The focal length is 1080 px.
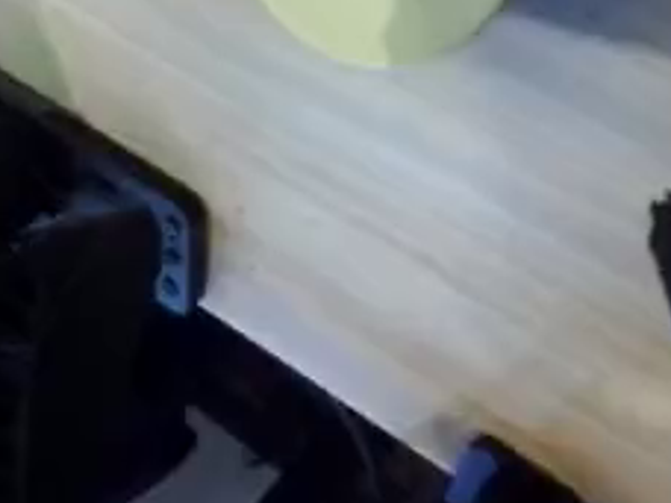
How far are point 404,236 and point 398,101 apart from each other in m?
0.06

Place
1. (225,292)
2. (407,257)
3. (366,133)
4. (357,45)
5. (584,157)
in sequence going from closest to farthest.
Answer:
(357,45)
(584,157)
(366,133)
(407,257)
(225,292)

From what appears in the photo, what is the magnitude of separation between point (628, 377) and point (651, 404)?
0.01 meters

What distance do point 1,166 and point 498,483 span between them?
223 millimetres

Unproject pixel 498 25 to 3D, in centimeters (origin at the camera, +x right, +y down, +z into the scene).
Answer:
(4.2, -5.9, 27.4)

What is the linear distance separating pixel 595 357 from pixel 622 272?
40 millimetres

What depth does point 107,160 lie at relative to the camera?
0.42 metres

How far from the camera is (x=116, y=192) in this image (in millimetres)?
425

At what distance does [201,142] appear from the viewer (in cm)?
38.8

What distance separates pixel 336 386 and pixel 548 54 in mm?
207

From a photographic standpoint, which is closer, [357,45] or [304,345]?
[357,45]

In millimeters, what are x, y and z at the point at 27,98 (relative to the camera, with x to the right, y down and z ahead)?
(-122, -61, 432)

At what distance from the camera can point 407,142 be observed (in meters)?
0.32

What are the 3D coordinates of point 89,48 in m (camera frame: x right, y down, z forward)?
(-0.089, -0.074, 0.393)

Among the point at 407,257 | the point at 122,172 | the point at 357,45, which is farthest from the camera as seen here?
the point at 122,172

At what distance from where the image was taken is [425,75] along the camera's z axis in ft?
0.99

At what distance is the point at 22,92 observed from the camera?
43.3 cm

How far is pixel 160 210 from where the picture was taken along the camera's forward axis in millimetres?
416

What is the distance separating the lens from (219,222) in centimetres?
41.5

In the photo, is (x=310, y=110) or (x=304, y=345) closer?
(x=310, y=110)

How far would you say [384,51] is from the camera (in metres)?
0.26

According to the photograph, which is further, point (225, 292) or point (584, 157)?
point (225, 292)

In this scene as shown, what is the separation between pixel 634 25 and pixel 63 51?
0.23 m
